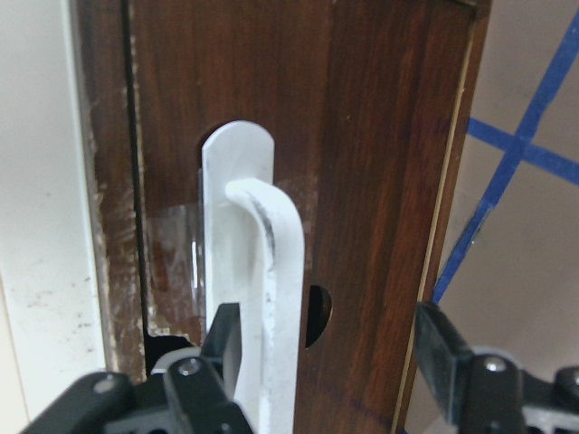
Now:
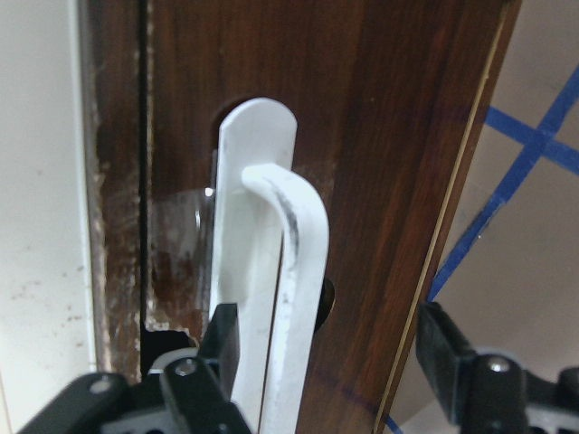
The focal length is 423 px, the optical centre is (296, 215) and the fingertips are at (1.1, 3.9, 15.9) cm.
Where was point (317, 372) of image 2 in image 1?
[322, 382]
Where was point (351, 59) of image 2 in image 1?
[322, 82]
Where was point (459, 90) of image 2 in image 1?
[436, 105]
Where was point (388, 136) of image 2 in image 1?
[368, 150]
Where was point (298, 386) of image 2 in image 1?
[291, 383]
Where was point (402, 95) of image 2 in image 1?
[377, 112]
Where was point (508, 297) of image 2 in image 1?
[505, 300]
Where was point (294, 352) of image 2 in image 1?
[282, 349]
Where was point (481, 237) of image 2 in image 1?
[474, 242]
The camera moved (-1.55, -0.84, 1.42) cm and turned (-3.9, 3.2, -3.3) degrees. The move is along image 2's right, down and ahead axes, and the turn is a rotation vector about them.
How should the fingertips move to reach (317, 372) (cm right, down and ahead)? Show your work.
Match in image 1: (322, 382)
Lens distortion: small
Corrected for the turn = (322, 382) rotated by (3.9, -3.2, 3.3) degrees = (289, 350)
Disparity in x = 289 - 317 = -28 px
Pixels from centre = 289 - 296 = -7 px
Depth = (focal length × move right - pixels from centre × move ahead) / disparity = (423 × (-1.55) - (-7) × 1.42) / (-28) = (-655.65 - (-9.94)) / (-28) = -645.71 / (-28) = 23.1 cm
Right of the camera = (x - centre x) × depth / focal length = (317 - 296) × 23.1 / 423 = 1.1 cm
Down from the camera = (y - centre y) × depth / focal length = (372 - 215) × 23.1 / 423 = 8.6 cm
From the fingertips = (right, down, depth) - fingertips = (1.1, 8.6, 23.1) - (1.1, 3.9, 15.9) = (0.0, 4.7, 7.2) cm
Between the fingers? no
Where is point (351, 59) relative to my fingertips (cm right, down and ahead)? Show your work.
Match in image 1: (322, 82)
Lens distortion: small
Corrected for the turn = (322, 82) rotated by (3.9, -3.2, 3.3) degrees = (307, 51)
Disparity in x = 307 - 351 = -44 px
Pixels from centre = 307 - 296 = 11 px
Depth = (focal length × move right - pixels from centre × move ahead) / disparity = (423 × (-1.55) - 11 × 1.42) / (-44) = (-655.65 - 15.62) / (-44) = -671.27 / (-44) = 15.3 cm
Right of the camera = (x - centre x) × depth / focal length = (351 - 296) × 15.3 / 423 = 2.0 cm
Down from the camera = (y - centre y) × depth / focal length = (59 - 215) × 15.3 / 423 = -5.6 cm
From the fingertips = (right, down, depth) - fingertips = (2.0, -5.6, 15.3) - (1.1, 3.9, 15.9) = (0.9, -9.5, -0.6) cm
Between the fingers? no
